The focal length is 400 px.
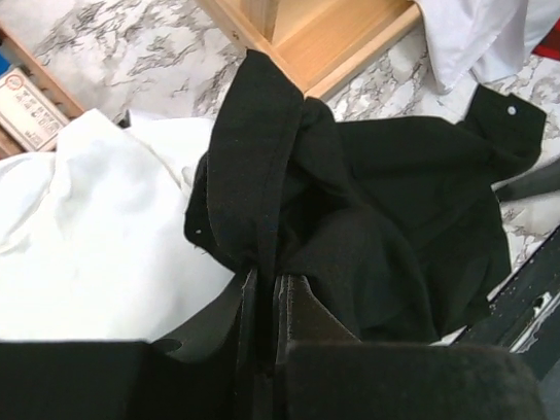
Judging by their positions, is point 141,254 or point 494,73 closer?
point 141,254

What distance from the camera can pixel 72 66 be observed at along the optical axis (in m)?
0.509

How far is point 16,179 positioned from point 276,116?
233 millimetres

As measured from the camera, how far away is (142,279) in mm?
324

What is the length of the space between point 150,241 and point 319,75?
0.338 metres

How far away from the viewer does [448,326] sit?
47.0 cm

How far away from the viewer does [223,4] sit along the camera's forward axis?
490mm

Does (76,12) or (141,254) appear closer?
(141,254)

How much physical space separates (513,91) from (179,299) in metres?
0.561

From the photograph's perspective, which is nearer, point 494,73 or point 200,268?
point 200,268

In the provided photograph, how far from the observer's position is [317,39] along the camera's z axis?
0.552 metres

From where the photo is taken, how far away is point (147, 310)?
323 millimetres

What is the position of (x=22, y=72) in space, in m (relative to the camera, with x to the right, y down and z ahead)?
(-0.289, -0.154, 0.460)

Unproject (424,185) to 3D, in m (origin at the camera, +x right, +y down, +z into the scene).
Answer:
(0.192, -0.032, 0.530)

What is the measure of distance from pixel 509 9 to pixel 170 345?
2.071 feet

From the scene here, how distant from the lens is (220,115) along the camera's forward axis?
6.72 inches

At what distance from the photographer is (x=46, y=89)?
47.0 cm
